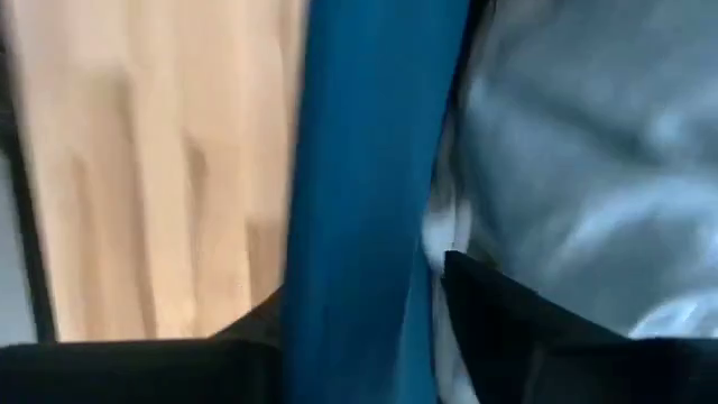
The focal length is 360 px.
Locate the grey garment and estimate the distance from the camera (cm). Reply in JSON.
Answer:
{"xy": [595, 146], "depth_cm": 12.4}

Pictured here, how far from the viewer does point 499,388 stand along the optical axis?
0.074 m

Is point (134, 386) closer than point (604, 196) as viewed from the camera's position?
Yes

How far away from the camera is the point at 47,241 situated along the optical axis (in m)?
0.320

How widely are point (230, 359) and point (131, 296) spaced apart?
1.171ft

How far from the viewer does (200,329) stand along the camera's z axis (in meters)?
0.325

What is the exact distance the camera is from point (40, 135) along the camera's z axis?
305 mm

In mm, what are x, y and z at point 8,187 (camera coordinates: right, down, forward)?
(-308, -13, 312)

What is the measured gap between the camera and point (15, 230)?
1.047 ft

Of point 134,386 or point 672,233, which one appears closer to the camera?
point 134,386

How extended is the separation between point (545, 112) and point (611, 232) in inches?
1.87

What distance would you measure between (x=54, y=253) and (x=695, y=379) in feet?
1.387

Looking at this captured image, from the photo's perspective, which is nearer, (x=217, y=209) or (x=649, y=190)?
(x=649, y=190)

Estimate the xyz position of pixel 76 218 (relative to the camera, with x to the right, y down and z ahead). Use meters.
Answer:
(-0.253, 0.014, 0.315)

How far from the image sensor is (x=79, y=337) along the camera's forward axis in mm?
334

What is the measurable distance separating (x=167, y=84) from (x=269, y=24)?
9.7 cm

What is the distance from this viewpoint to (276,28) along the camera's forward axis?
0.281m

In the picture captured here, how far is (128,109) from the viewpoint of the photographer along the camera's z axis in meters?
0.298
